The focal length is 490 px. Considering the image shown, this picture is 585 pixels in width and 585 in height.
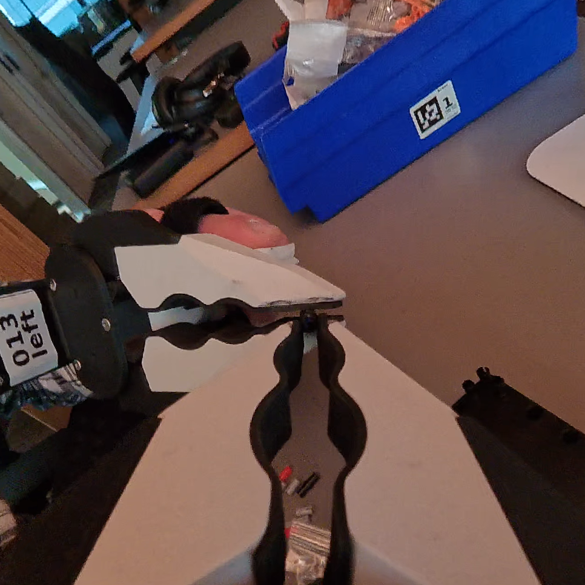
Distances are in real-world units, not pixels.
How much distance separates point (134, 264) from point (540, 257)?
24.2 centimetres

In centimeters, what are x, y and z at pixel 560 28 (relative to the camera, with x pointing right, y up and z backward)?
(22.3, 21.2, -43.7)

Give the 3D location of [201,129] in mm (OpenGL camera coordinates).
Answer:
(-136, 239, -808)

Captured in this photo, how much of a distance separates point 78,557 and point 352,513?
40mm

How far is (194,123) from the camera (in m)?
0.804

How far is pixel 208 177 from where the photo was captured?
2.527 ft

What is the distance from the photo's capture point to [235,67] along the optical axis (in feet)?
2.879

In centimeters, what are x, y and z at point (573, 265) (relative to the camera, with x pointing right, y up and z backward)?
(16.6, 1.3, -28.7)

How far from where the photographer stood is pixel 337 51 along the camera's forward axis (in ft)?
1.459

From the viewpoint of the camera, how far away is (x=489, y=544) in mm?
64

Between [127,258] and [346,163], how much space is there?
29.6 cm

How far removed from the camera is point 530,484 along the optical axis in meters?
0.075

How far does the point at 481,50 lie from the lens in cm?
43.1

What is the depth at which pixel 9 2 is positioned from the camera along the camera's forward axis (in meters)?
5.640

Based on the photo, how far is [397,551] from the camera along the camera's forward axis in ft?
0.209
